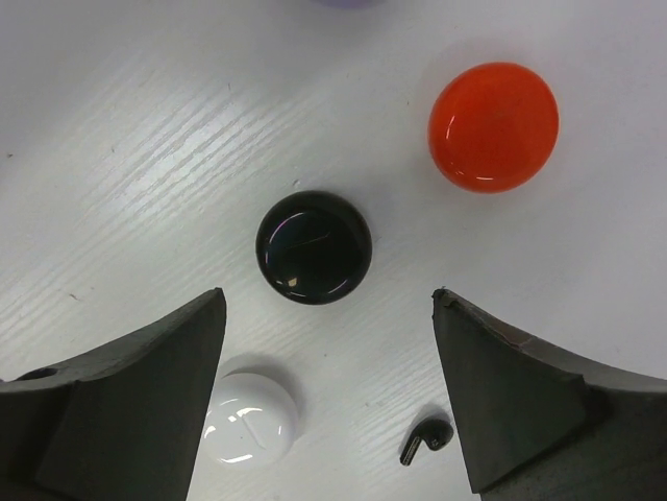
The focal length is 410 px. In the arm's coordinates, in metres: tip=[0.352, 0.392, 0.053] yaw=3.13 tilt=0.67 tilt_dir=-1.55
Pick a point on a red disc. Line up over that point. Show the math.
Red disc: at (494, 119)
Where the gripper would land: (329, 280)
Offset right in the picture ~ 0.061 m
Offset up in the picture ~ 0.065 m
Picture right, in the arm's axes = (cos(yaw), sin(yaw)) = (cos(3.13), sin(3.13)) = (-1.000, 0.012)
Picture up, in the arm's axes = (-sin(yaw), cos(yaw)) = (-0.012, -1.000)
Move = offset right * picture right + offset up * picture up = 0.061 * (-1.000, 0.012) + 0.065 * (-0.012, -1.000) = (-0.062, -0.064) m
New position = tip + move = (0.352, 0.392) + (-0.062, -0.064) = (0.290, 0.328) m
Length of the move = sqrt((-0.062)**2 + (-0.064)**2) = 0.089 m
Lined up to begin with (within 0.02 m)? 0.089 >= 0.02, so no
